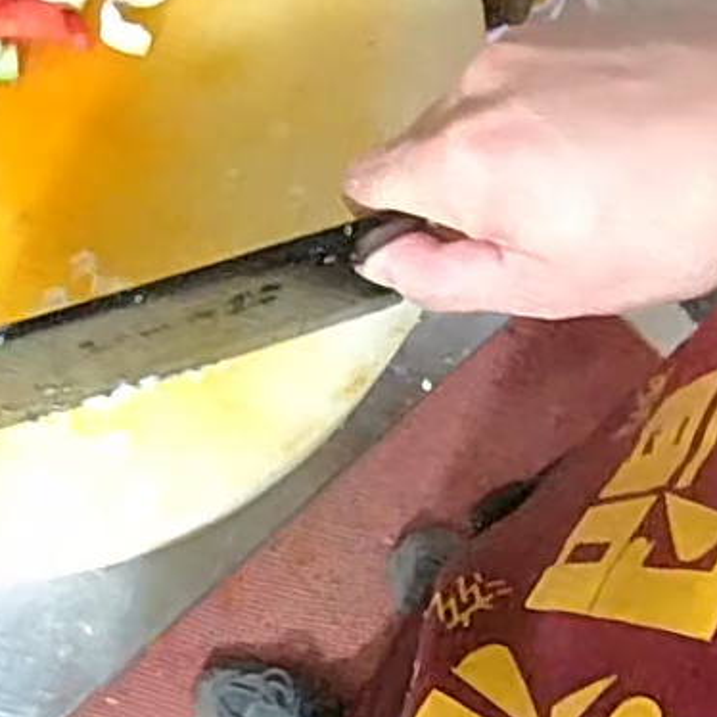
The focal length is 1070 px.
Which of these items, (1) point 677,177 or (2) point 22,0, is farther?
(2) point 22,0

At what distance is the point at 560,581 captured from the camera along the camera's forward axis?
236 millimetres

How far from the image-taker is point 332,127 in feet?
1.399

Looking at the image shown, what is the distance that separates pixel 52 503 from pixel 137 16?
195 millimetres

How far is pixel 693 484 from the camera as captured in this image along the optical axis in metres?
0.210

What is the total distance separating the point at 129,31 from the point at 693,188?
0.247 metres

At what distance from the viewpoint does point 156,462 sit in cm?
39.5

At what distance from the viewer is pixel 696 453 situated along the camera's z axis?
0.712 feet

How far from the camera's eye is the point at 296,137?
1.393ft

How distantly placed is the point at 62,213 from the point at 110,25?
77 mm

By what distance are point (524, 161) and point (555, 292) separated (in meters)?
0.038

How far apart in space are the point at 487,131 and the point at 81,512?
22.1 cm

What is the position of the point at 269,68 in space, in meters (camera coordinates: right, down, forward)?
(-0.036, -0.115, 0.431)

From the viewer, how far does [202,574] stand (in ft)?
1.472

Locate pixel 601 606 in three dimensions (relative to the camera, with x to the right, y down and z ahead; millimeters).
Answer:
(46, 48, 211)

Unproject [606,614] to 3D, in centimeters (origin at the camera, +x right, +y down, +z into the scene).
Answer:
(4.6, 4.9, 20.8)

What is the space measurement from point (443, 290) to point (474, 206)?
0.110 feet

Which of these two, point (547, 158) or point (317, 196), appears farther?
point (317, 196)

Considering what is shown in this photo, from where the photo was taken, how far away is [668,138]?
0.260m

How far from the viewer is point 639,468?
0.799 feet
